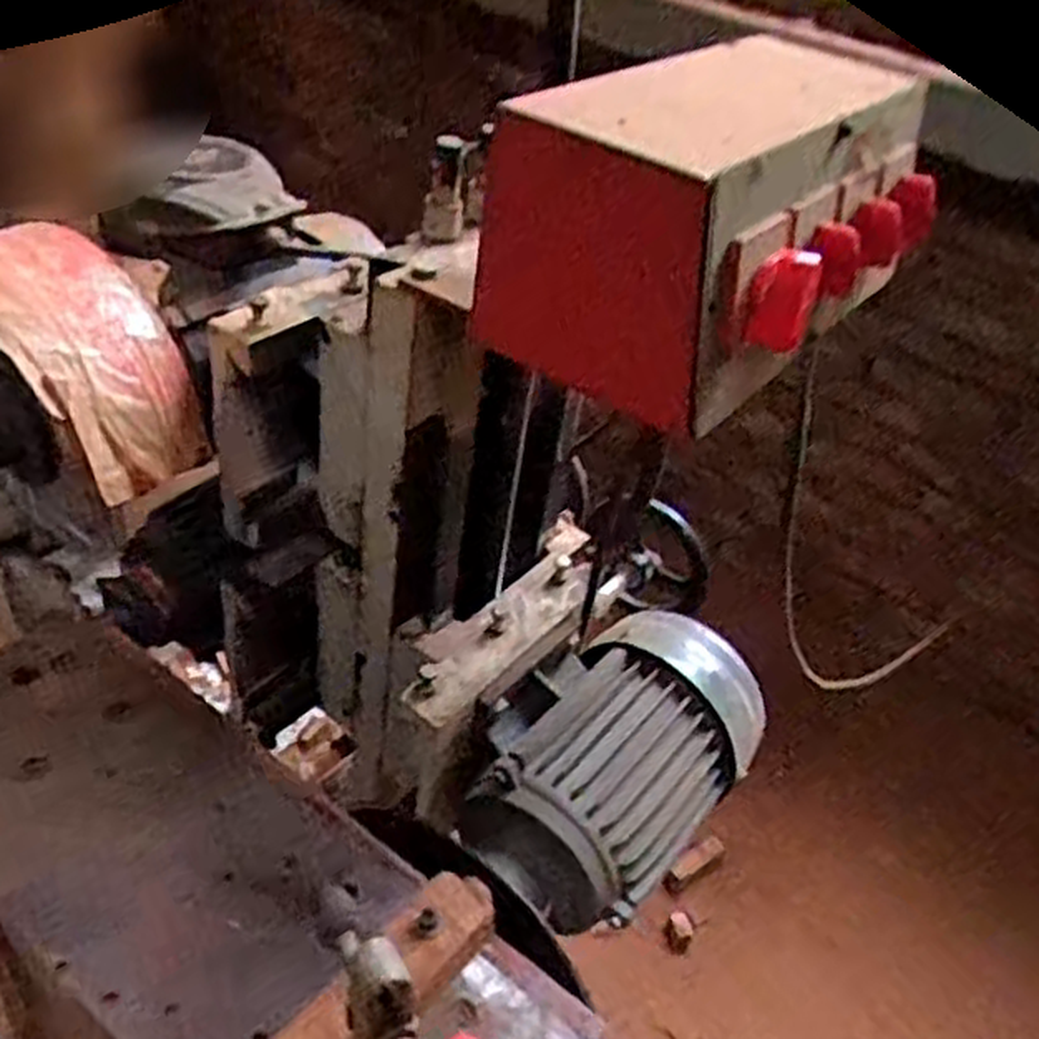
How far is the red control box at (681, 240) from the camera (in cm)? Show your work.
Edges: (485, 209), (932, 209)
Real size ≈ 26.7 cm
Size in pixels = 932 − 485 = 447 px
Focal length ≈ 990 px
Depth = focal length × real size / size in pixels = 990 × 26.7 / 447 = 59.1 cm
